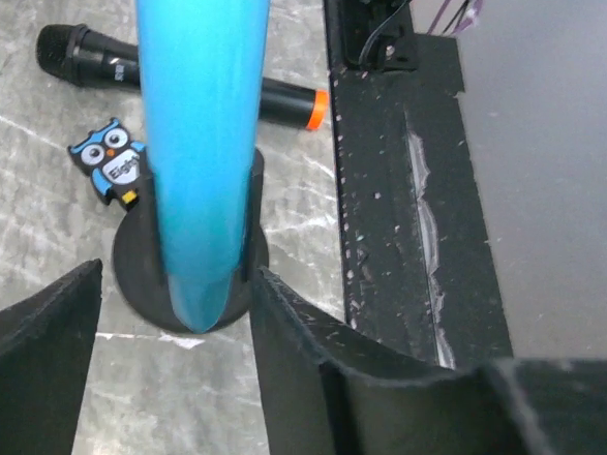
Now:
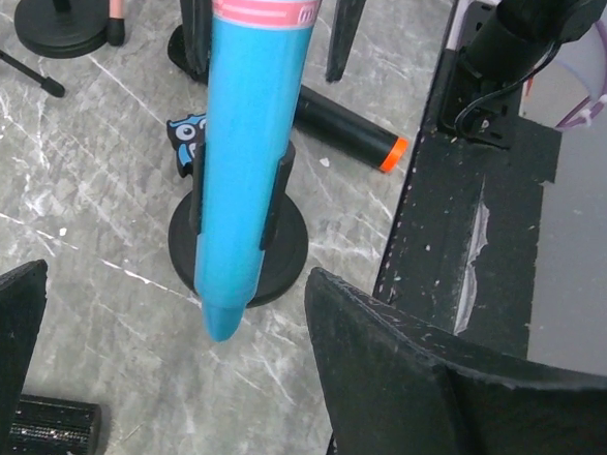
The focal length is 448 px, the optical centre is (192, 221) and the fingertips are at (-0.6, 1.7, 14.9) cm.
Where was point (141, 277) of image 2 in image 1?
[101, 334]
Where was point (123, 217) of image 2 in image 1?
[56, 272]
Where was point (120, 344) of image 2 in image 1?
[105, 418]
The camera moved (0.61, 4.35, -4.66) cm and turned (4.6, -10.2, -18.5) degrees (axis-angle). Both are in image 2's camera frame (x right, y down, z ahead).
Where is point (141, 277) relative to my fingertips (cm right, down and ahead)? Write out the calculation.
Match in image 1: (101, 334)
Lens distortion: small
Corrected for the turn = (101, 334) rotated by (-4.6, 10.2, 18.5) degrees = (143, 347)
Shift in y = 347 - 277 = 70 px
Pixels from centre = 347 - 221 = 126 px
Depth = (focal length * move down - pixels from centre * move ahead) / shift = (448 * 4.35 - 126 * (-4.66)) / 70 = (1948.8 - (-587.16)) / 70 = 2535.96 / 70 = 36.2 cm
Right of the camera = (x - centre x) * depth / focal length = (141 - 192) * 36.2 / 448 = -4.1 cm
Down from the camera = (y - centre y) * depth / focal length = (277 - 221) * 36.2 / 448 = 4.5 cm
From the fingertips = (right, down, depth) - fingertips = (-4.1, 4.5, 36.2) - (-0.6, 1.7, 14.9) = (-3.5, 2.8, 21.3) cm
Would closing now pinch that exact spot? no
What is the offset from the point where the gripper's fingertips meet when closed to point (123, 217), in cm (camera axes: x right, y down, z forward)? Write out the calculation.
Match in image 1: (56, 272)
Lens distortion: small
Corrected for the turn = (56, 272) rotated by (-4.6, 10.2, 18.5) degrees = (123, 273)
Shift in y = 273 - 217 = 56 px
Pixels from centre = 273 - 221 = 52 px
Depth = (focal length * move down - pixels from centre * move ahead) / shift = (448 * 4.35 - 52 * (-4.66)) / 56 = (1948.8 - (-242.32)) / 56 = 2191.12 / 56 = 39.1 cm
Right of the camera = (x - centre x) * depth / focal length = (123 - 192) * 39.1 / 448 = -6.0 cm
Down from the camera = (y - centre y) * depth / focal length = (217 - 221) * 39.1 / 448 = -0.3 cm
From the fingertips = (right, down, depth) - fingertips = (-6.0, -0.3, 39.1) - (-0.6, 1.7, 14.9) = (-5.4, -2.0, 24.2) cm
Would closing now pinch that exact spot? no
